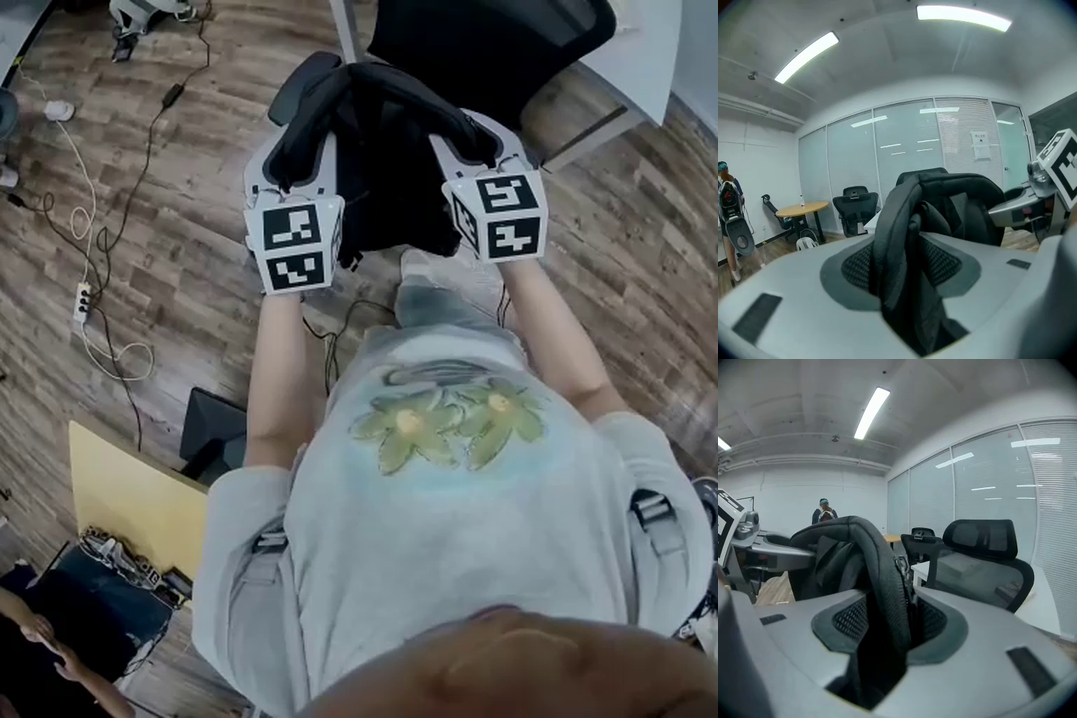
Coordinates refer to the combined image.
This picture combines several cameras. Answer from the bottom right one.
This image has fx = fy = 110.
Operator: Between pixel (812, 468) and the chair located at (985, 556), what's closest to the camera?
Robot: the chair located at (985, 556)
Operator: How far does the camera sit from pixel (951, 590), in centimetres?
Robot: around 50.3 centimetres
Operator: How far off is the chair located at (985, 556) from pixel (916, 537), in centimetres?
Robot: around 79.8 centimetres
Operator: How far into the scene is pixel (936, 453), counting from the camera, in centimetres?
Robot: around 150.3 centimetres
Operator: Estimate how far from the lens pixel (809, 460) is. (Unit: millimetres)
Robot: around 1785 millimetres
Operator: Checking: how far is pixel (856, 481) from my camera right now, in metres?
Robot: around 2.734 metres
